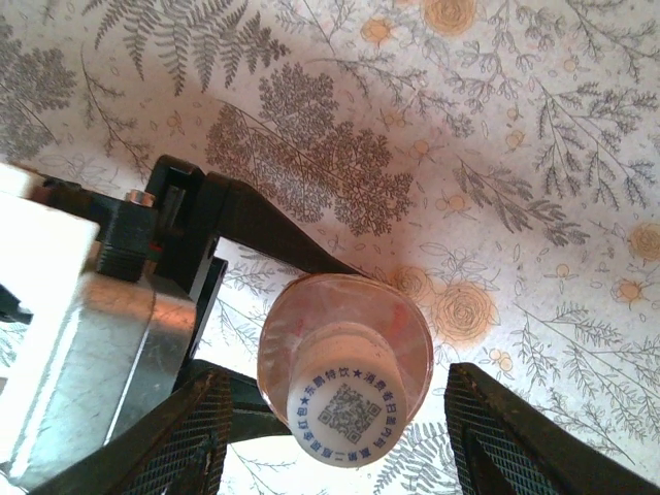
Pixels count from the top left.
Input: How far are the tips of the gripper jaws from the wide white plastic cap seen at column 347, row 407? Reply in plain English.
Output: Measured at the fingertips, my distance to the wide white plastic cap seen at column 347, row 407 is 0.6 inches.
